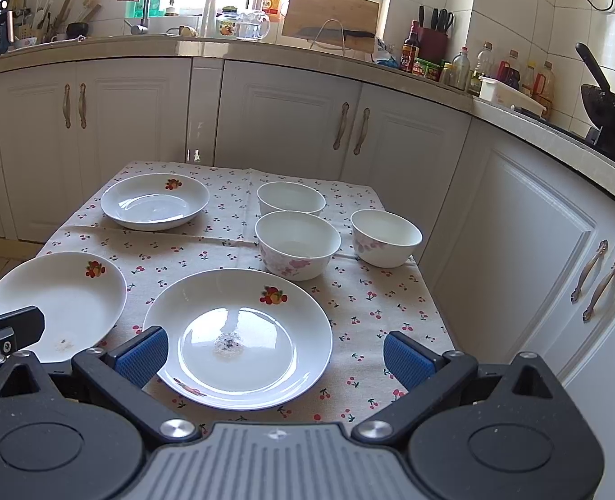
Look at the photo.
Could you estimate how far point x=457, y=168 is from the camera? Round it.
101 centimetres

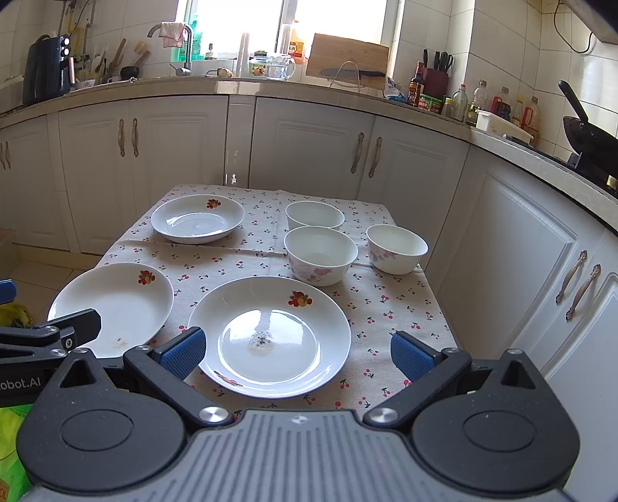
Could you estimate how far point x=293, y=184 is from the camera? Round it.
96 centimetres

